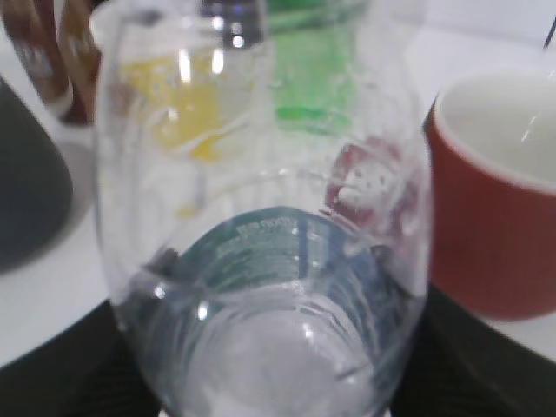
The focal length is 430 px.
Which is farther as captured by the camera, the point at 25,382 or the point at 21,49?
the point at 21,49

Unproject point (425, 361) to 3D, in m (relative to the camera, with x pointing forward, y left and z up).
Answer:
(0.082, -0.028, -0.032)

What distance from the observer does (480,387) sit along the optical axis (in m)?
0.062

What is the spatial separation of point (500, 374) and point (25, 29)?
29.5 cm

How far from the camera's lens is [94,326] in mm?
80

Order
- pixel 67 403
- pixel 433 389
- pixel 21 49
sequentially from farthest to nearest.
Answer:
pixel 21 49, pixel 433 389, pixel 67 403

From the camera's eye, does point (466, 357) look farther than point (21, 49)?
No

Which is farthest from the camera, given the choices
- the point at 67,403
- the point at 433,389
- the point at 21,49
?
the point at 21,49

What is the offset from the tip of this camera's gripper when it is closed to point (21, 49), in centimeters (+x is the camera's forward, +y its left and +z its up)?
(14.2, 15.7, 11.3)

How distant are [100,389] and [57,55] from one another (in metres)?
0.260

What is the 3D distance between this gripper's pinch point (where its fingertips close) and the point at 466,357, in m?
0.060

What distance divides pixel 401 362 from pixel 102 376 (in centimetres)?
6.3

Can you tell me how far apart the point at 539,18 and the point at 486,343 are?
358 mm

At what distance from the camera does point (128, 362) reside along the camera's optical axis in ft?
0.263

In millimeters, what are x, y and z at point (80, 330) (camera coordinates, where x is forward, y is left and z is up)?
(79, 37, -25)

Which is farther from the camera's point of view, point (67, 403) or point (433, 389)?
point (433, 389)

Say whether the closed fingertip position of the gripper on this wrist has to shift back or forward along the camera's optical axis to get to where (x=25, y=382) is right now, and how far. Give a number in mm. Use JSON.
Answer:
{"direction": "back", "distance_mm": 58}

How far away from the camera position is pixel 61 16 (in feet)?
0.857

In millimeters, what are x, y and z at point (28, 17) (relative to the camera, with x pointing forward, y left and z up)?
(254, 149, 103)

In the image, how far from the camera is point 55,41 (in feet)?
0.873

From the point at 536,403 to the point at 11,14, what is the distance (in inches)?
11.98

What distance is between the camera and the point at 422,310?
8.7cm

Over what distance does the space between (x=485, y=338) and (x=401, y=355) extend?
0.077ft

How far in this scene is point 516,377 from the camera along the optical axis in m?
0.063

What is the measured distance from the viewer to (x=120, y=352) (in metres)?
0.077

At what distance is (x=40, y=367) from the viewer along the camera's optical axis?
6.7cm

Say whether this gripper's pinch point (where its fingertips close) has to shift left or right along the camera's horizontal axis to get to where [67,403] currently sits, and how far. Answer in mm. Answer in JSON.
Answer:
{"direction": "left", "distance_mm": 27}
